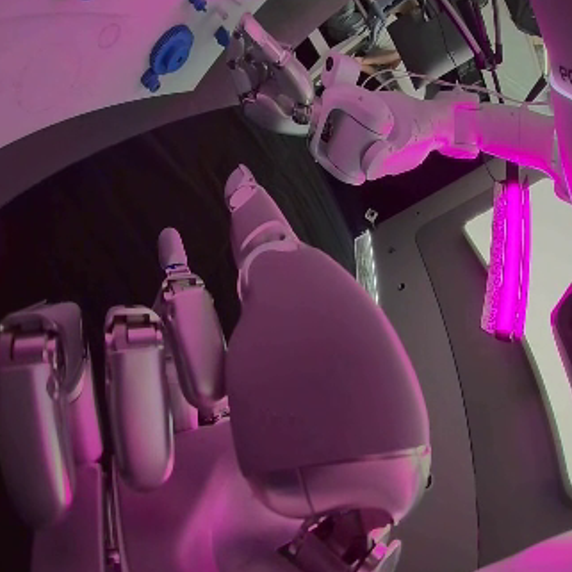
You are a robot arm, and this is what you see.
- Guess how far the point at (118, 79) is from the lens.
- 0.183 m.
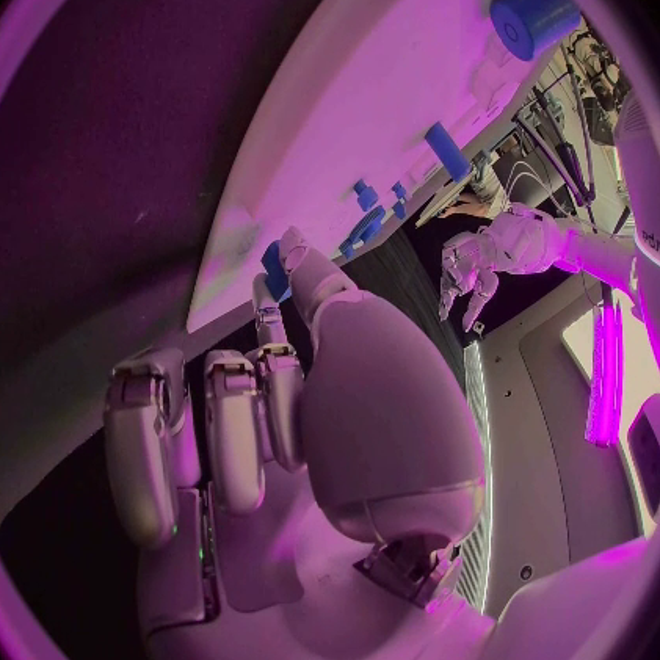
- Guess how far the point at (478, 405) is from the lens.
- 1.687 m.
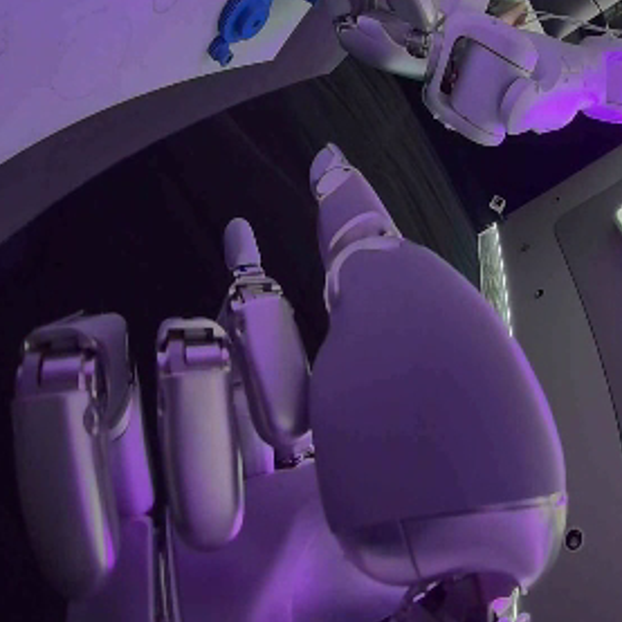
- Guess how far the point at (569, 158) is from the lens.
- 1.935 m.
